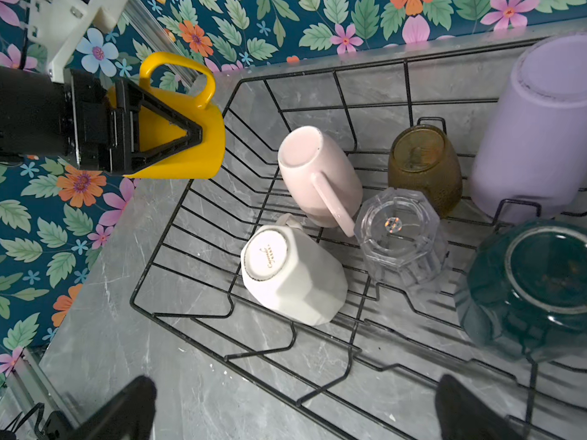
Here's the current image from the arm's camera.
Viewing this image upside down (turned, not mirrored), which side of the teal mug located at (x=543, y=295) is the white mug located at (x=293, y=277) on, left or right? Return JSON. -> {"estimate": "right"}
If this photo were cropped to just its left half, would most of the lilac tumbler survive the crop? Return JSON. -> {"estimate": "no"}
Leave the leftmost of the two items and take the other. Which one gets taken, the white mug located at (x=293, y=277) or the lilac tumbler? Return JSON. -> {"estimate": "the lilac tumbler"}
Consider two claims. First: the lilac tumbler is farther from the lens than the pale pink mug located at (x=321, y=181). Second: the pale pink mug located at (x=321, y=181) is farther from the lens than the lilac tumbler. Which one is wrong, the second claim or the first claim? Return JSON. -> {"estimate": "the first claim"}
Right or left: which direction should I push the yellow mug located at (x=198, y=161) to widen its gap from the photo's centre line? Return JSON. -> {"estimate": "left"}
